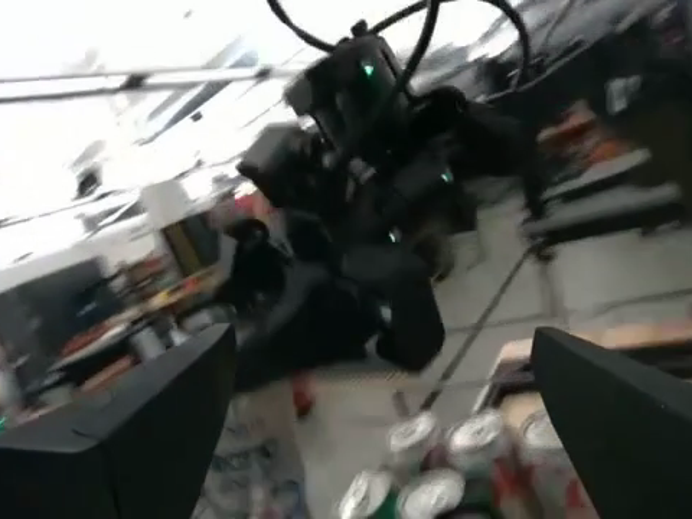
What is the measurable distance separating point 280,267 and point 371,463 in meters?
2.179

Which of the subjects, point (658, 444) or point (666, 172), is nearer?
point (658, 444)

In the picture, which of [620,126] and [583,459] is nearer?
[583,459]

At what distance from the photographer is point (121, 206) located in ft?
14.262

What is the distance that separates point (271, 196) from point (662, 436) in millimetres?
218

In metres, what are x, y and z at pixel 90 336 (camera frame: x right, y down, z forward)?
(-1.665, 0.501, 2.999)

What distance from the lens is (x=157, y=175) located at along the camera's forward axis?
4.576m

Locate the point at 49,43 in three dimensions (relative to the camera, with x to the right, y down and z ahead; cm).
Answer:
(-178.9, -130.1, 278.5)

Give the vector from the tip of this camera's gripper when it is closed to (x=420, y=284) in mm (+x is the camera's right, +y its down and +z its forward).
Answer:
(24, -9, 101)

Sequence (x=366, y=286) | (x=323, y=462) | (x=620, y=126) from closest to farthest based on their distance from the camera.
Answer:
(x=366, y=286) → (x=620, y=126) → (x=323, y=462)

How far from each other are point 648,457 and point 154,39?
12.555 ft

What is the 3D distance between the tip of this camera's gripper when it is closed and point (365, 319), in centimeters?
11.7

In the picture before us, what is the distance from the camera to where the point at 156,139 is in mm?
4554

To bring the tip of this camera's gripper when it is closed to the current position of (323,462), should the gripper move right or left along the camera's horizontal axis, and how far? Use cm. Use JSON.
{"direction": "left", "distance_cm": 12.8}

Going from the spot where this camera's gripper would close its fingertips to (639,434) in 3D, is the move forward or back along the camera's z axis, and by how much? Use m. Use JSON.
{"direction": "back", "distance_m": 0.036}

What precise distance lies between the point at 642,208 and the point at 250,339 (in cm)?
95.7

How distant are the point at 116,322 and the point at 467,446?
10.665 feet

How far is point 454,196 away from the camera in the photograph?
31.7 centimetres

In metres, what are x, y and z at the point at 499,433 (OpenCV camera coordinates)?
(0.129, 0.147, 0.393)

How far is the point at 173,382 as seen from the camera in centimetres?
7.6

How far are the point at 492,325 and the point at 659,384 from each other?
324.3 cm

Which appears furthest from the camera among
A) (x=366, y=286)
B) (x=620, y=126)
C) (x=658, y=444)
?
(x=620, y=126)

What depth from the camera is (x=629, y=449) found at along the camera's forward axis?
76 mm

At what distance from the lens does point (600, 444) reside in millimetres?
83

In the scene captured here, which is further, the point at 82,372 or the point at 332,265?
the point at 82,372

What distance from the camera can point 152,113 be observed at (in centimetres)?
452.3

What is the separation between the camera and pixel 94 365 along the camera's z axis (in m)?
3.021
